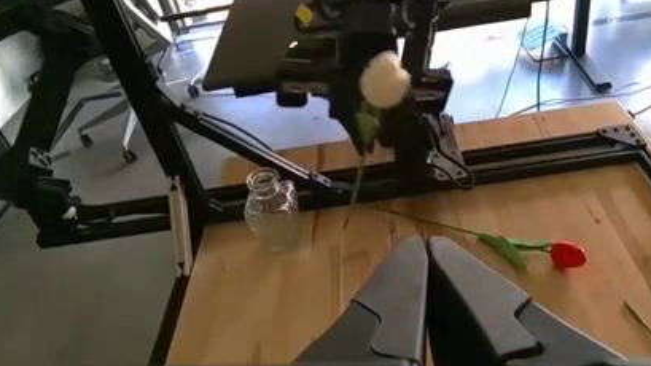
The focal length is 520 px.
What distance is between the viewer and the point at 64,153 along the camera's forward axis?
2932 millimetres

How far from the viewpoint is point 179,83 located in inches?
127.58

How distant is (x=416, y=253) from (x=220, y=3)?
3670mm

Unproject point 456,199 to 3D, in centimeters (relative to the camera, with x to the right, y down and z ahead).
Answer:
(21.0, 2.7, 81.2)

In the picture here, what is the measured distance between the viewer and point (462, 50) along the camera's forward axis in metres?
3.042

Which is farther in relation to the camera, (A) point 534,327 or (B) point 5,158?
(B) point 5,158

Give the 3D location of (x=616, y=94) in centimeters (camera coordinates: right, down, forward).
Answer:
(143.0, -43.4, 237.6)

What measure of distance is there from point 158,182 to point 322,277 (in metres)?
1.948

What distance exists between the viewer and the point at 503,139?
0.884m

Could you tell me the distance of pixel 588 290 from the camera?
0.633 metres

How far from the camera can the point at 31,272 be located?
2204mm

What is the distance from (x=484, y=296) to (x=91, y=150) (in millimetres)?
3088

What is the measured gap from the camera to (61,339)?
1885 millimetres

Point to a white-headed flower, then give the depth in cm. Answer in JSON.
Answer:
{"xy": [382, 78], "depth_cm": 48.4}

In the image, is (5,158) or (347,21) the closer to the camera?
(347,21)

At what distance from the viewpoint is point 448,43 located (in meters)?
3.133

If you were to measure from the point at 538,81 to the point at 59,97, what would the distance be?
2365mm

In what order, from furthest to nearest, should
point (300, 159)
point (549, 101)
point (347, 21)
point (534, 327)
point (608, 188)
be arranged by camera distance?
point (549, 101)
point (300, 159)
point (608, 188)
point (347, 21)
point (534, 327)
